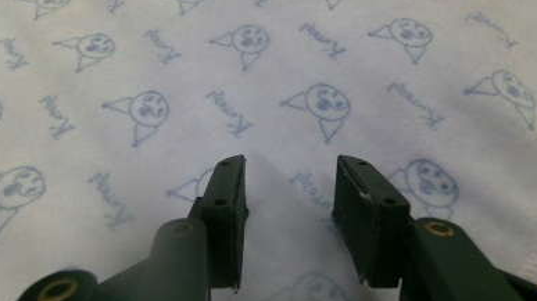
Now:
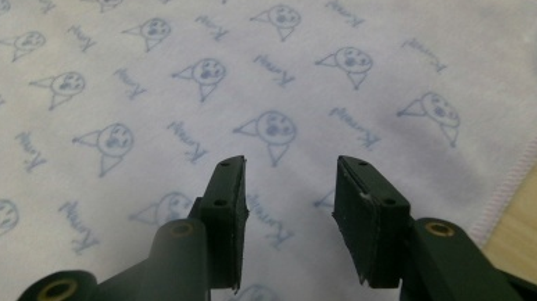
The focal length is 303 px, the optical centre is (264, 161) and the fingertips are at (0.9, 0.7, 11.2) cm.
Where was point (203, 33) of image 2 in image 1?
out of view
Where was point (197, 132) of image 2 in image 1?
[240, 103]
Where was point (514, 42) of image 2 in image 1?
out of view
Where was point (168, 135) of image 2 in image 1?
[208, 105]
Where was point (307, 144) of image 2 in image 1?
[363, 121]
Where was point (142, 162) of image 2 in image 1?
[179, 133]
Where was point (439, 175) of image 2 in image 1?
[515, 160]
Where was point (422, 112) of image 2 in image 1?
[493, 91]
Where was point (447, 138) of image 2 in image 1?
[524, 119]
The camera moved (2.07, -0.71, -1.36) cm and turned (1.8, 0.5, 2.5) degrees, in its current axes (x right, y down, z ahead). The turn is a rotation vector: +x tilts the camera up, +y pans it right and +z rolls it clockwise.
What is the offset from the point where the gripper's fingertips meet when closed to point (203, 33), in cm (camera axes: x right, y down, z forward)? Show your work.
Same point in image 1: out of view, so can't triangulate
Depth ~ 18.7 cm
Right of the camera = (x - centre x) * depth / focal length = (203 - 264) * 18.7 / 303 = -3.8 cm
Down from the camera = (y - centre y) * depth / focal length = (33 - 161) * 18.7 / 303 = -7.9 cm
Offset = (right, down, depth) - fingertips = (-3.8, -7.9, 18.7) - (0.9, 0.7, 11.2) = (-4.7, -8.6, 7.5) cm
Is that point where the fingertips would close? no
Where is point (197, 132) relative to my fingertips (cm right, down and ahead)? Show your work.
Same point in image 1: (240, 103)
Lens distortion: small
Corrected for the turn = (240, 103) rotated by (-1.8, -0.5, -2.5) degrees = (235, 114)
Disparity in x = 235 - 197 = 38 px
Pixels from centre = 235 - 264 = -29 px
Depth = (focal length * move right - pixels from centre * move ahead) / disparity = (303 * 2.07 - (-29) * (-1.36)) / 38 = (627.21 - 39.44) / 38 = 587.77 / 38 = 15.5 cm
Right of the camera = (x - centre x) * depth / focal length = (197 - 264) * 15.5 / 303 = -3.4 cm
Down from the camera = (y - centre y) * depth / focal length = (132 - 161) * 15.5 / 303 = -1.5 cm
Offset = (right, down, depth) - fingertips = (-3.4, -1.5, 15.5) - (0.9, 0.7, 11.2) = (-4.3, -2.2, 4.3) cm
Is that point where the fingertips would close? no
